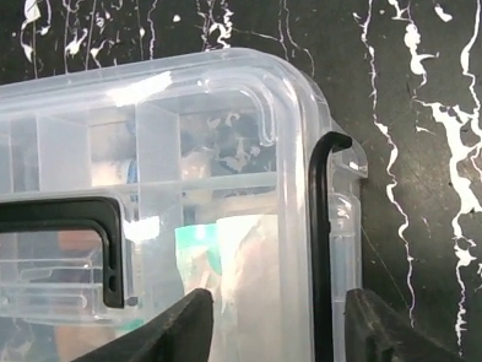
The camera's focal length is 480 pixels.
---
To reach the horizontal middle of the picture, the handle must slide right.
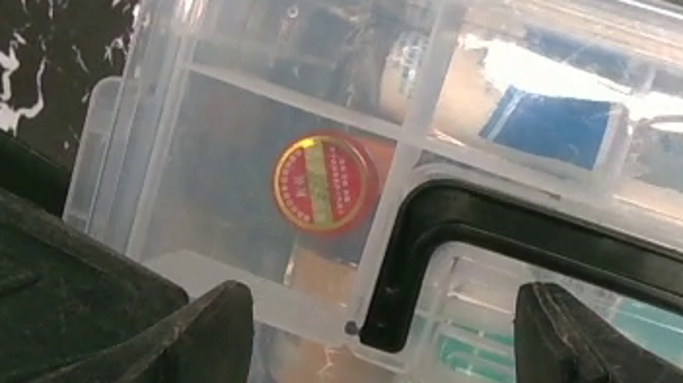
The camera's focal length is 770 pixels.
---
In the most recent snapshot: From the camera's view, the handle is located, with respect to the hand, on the right.
